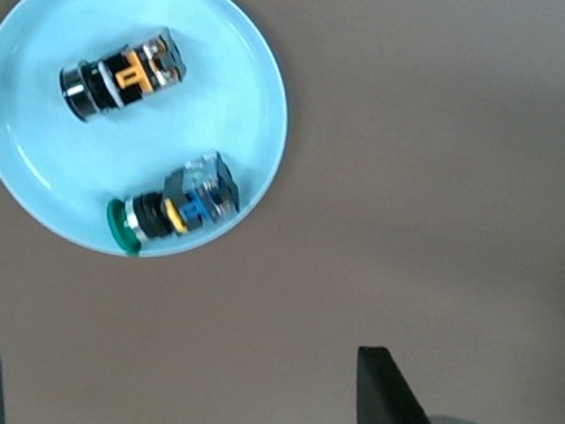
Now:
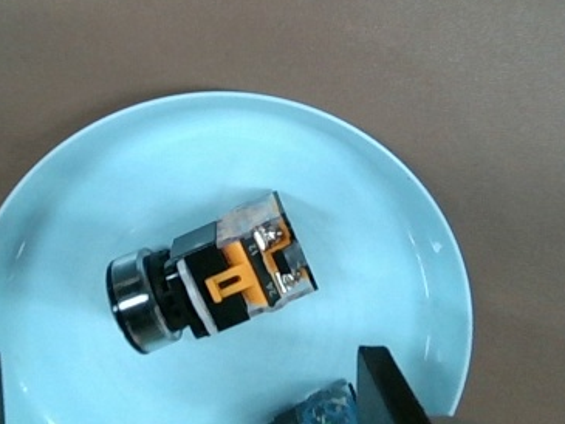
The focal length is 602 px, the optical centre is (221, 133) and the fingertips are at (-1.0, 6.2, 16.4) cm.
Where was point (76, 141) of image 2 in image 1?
out of view
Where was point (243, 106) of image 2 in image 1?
out of view
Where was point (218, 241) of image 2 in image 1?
[123, 51]
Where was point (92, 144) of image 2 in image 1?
out of view
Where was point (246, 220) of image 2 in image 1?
[142, 40]
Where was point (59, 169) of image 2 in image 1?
[30, 9]
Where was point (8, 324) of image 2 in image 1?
[5, 108]
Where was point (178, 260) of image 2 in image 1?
[98, 62]
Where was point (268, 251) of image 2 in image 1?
[152, 58]
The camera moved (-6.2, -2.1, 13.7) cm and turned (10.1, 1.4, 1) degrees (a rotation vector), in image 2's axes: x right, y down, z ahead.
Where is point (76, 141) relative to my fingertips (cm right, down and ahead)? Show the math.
In image 1: out of view, so can't triangulate
Depth ≈ 20.7 cm
Right of the camera = (x - centre x) * depth / focal length = (76 - 221) * 20.7 / 602 = -5.0 cm
Down from the camera = (y - centre y) * depth / focal length = (141 - 133) * 20.7 / 602 = 0.3 cm
Offset = (right, down, depth) - fingertips = (-5.0, 0.3, 20.7) - (-1.0, 6.2, 16.4) = (-4.0, -5.9, 4.3) cm
If I closed now, would that point be between the fingertips? no
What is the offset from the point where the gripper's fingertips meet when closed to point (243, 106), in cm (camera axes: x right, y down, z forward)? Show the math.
In image 1: out of view, so can't triangulate
Depth ≈ 21.5 cm
Right of the camera = (x - centre x) * depth / focal length = (243 - 221) * 21.5 / 602 = 0.8 cm
Down from the camera = (y - centre y) * depth / focal length = (106 - 133) * 21.5 / 602 = -1.0 cm
Offset = (right, down, depth) - fingertips = (0.8, -1.0, 21.5) - (-1.0, 6.2, 16.4) = (1.8, -7.2, 5.1) cm
If I closed now, would that point be between the fingertips? no
